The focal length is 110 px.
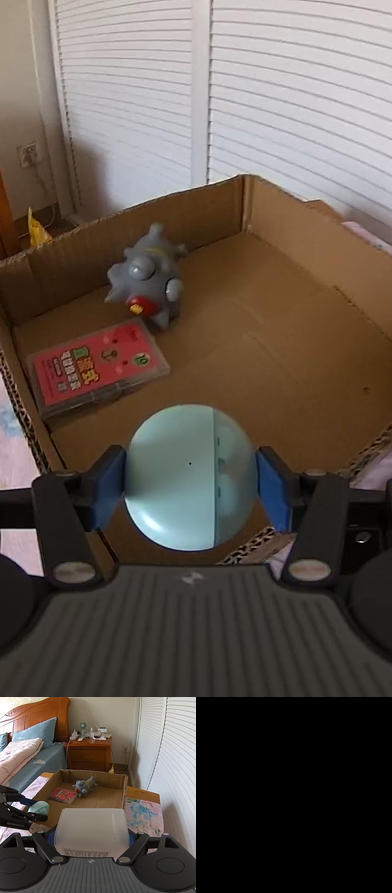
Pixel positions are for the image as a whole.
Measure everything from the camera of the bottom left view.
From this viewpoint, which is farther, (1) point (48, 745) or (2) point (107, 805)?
(1) point (48, 745)

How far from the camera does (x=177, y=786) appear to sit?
40.5 cm

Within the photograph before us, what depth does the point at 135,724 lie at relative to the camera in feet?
3.747

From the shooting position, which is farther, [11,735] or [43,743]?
[11,735]

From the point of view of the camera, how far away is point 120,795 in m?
0.388

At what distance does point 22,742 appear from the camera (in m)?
0.965

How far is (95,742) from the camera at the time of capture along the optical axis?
108.1 centimetres

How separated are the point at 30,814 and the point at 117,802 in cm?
25.8

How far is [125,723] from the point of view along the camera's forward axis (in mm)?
1179

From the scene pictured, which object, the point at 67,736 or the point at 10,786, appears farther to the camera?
the point at 67,736

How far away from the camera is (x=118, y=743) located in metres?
1.374

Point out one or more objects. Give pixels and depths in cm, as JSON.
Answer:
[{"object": "wooden nightstand", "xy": [90, 754], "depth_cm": 112.4}, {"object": "translucent white plastic container", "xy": [92, 830], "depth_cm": 9.9}, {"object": "bed", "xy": [19, 761], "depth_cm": 76.4}]

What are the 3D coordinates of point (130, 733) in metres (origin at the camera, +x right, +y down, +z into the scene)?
(0.421, -0.792, 1.264)

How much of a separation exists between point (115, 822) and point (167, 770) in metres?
0.546

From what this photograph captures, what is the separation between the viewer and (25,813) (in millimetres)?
183

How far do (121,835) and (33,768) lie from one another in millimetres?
884

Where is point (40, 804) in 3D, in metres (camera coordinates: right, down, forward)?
(-0.140, 0.022, 0.249)

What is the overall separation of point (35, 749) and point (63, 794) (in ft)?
2.837
